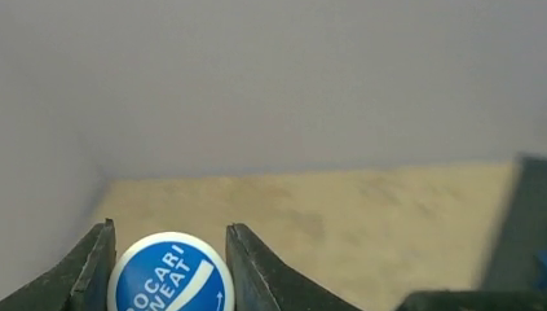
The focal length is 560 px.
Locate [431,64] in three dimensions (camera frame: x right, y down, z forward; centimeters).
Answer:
(17.5, -10.5, 66.5)

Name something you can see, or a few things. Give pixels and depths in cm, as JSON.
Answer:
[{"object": "blue-topped cap", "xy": [171, 298], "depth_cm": 11.2}]

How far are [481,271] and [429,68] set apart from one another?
8.88 inches

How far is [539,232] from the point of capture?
60.7 centimetres

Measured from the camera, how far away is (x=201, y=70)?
0.770 meters

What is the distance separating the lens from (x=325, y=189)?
82.0 cm

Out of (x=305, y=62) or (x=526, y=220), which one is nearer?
(x=526, y=220)

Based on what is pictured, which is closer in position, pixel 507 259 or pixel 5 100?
pixel 507 259

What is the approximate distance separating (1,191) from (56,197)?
0.109 meters

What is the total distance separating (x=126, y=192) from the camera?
0.990 m

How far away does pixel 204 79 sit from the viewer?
2.564 feet

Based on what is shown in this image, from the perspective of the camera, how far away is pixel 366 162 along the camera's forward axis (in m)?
0.810

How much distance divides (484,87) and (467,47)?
0.191 ft

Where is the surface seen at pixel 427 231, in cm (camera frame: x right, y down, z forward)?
(17.7, 8.7, 71.1)

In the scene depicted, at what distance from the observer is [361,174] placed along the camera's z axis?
31.99 inches

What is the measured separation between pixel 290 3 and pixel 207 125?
0.264 m

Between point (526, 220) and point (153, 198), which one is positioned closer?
point (526, 220)

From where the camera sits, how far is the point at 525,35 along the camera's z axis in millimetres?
610
